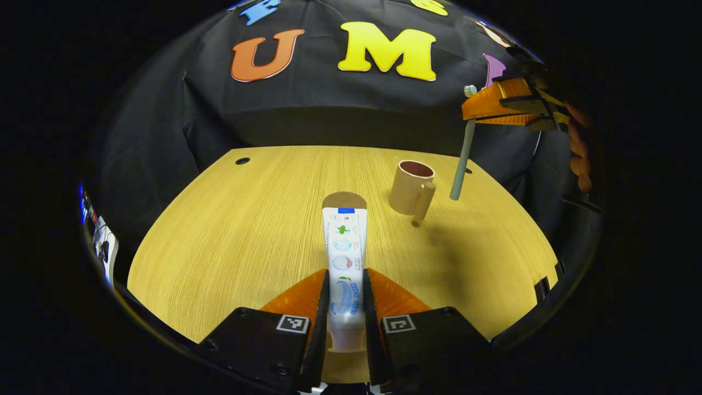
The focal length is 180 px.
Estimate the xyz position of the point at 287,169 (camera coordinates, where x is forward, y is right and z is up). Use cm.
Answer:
(45.8, -17.4, 10.7)

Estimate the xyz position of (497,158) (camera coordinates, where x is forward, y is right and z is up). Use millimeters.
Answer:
(628, 749, 255)

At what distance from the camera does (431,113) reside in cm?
51.9

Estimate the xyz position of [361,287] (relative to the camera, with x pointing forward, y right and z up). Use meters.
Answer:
(0.123, 0.009, -0.075)

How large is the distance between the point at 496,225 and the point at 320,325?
0.453 metres

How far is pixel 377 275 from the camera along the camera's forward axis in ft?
0.434

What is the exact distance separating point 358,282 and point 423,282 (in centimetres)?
15.6

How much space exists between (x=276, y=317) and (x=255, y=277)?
189 millimetres

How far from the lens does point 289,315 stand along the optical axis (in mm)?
74

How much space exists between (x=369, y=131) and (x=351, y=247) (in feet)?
1.817

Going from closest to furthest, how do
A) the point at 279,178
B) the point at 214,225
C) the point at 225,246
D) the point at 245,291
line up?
1. the point at 245,291
2. the point at 225,246
3. the point at 214,225
4. the point at 279,178

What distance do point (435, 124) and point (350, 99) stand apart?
331 millimetres

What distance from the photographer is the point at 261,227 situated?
0.291 meters

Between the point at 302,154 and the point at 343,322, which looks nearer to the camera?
the point at 343,322

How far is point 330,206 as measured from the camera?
345 millimetres

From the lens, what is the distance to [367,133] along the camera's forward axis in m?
0.581

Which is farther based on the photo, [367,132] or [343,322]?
[367,132]

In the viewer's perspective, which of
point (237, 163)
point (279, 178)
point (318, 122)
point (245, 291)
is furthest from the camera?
point (318, 122)

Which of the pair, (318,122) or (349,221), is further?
(318,122)

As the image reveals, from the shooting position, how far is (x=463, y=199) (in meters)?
0.391

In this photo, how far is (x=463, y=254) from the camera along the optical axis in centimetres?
26.0

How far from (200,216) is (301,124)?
463mm

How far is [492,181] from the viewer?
0.505 metres
